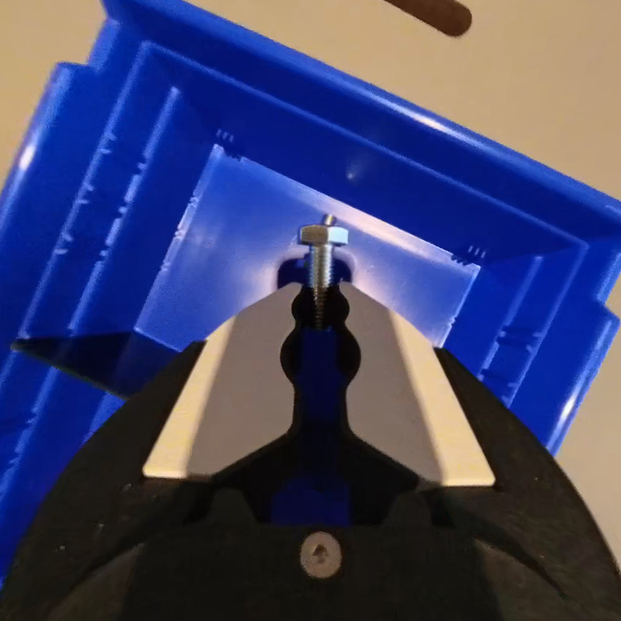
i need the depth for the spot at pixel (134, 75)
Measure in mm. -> Maybe 147 mm.
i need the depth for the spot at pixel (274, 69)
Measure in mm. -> Maybe 126 mm.
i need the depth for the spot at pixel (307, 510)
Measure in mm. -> Maybe 167 mm.
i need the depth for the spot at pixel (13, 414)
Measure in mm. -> Maybe 169 mm.
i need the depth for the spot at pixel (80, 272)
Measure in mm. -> Maybe 168 mm.
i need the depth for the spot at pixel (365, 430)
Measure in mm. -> Maybe 70 mm.
